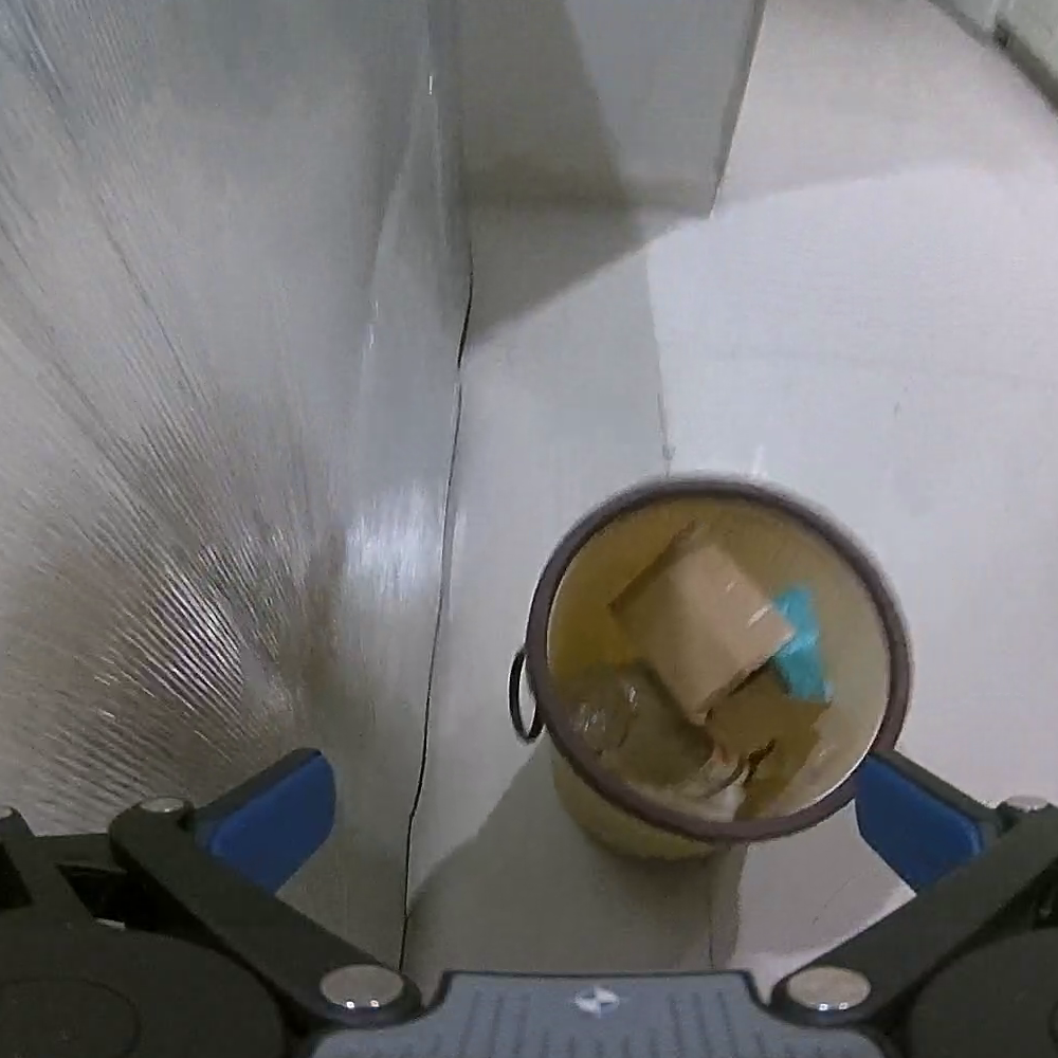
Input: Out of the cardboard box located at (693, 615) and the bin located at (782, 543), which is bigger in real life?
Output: the bin
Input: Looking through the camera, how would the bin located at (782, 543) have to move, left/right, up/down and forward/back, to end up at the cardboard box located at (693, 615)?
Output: left 7.1 cm, down 5.1 cm and back 3.0 cm
